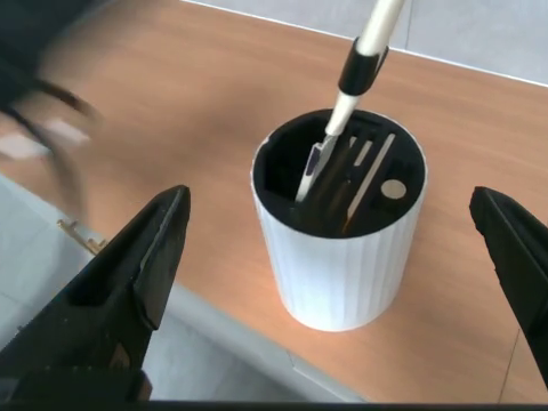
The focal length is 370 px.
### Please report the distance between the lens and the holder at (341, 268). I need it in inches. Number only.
12

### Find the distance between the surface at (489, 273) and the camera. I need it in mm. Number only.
423

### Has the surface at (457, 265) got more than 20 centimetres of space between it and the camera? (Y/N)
Y.

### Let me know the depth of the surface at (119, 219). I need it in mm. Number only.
576

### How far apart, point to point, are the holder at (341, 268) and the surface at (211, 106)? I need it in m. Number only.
0.51

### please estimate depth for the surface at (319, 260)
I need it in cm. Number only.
30

